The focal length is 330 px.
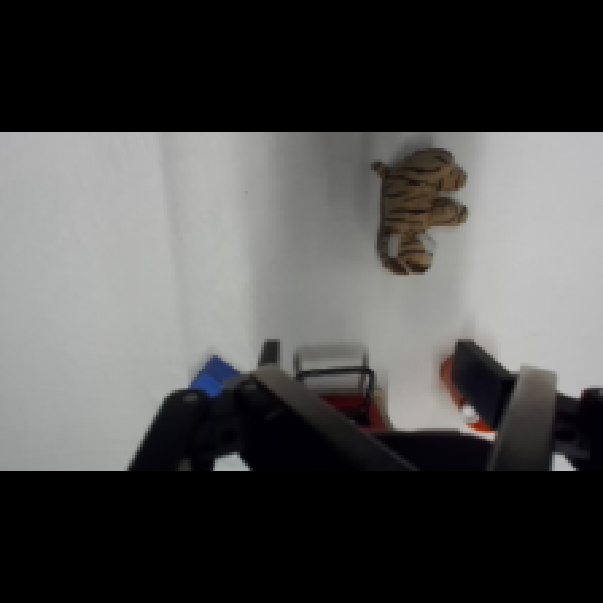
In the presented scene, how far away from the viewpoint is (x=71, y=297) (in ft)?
1.43

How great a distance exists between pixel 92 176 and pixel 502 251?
51.9cm

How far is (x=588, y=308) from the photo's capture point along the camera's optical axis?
0.44 m

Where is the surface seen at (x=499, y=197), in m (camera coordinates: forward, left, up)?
(0.400, -0.242, 0.133)

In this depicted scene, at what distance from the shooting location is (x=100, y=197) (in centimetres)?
40.2

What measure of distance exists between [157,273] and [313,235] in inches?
8.27

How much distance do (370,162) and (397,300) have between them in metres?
0.18

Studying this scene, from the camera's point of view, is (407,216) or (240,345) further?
(240,345)

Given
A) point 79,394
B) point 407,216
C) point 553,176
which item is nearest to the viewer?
point 407,216

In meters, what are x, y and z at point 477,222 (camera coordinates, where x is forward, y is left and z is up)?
(0.409, -0.220, 0.105)

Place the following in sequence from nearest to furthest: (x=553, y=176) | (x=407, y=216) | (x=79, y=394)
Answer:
(x=407, y=216) < (x=553, y=176) < (x=79, y=394)

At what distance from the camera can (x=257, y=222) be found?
1.342 feet

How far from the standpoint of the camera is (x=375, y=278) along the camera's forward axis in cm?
42.8

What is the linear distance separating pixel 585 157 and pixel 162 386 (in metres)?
0.62

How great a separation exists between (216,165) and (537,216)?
400 millimetres

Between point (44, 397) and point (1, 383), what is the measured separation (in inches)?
2.42

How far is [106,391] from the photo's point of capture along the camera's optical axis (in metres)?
0.48

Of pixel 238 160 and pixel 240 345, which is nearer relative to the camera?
pixel 238 160

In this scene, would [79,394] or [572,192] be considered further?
[79,394]

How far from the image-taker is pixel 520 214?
40.6cm

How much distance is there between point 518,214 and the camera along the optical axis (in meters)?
0.41

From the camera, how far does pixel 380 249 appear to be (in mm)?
387

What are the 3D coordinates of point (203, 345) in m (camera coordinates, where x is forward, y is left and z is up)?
(0.456, 0.139, -0.057)
